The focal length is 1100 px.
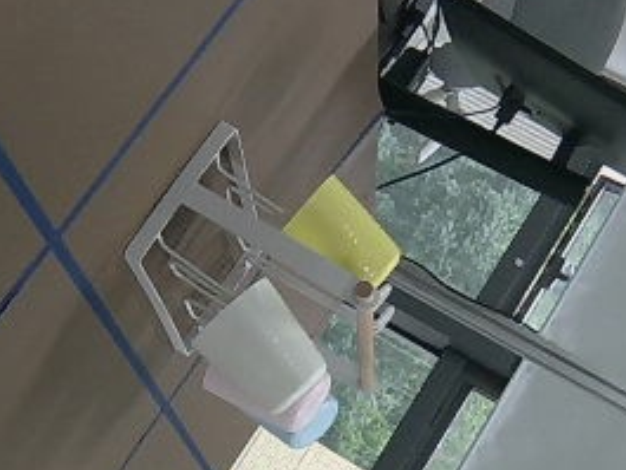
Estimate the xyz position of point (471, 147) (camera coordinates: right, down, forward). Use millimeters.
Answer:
(190, -104, 1328)

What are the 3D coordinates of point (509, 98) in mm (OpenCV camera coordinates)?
(235, -163, 1331)

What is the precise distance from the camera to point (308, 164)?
1.093 metres

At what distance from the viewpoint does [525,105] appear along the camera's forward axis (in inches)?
51.97

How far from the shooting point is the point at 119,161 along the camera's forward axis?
0.736 m

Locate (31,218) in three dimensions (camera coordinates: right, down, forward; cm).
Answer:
(-16.8, -0.9, 67.2)

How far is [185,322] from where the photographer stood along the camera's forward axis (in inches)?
39.24

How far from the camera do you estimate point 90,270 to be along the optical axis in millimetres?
777

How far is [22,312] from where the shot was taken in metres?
0.719

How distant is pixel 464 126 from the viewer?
132.7 centimetres

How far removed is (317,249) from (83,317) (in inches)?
7.04

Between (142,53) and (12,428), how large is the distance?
28.7 centimetres

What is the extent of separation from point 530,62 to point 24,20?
64.4 centimetres

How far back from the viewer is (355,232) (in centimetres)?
83.6

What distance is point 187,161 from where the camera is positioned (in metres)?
0.836
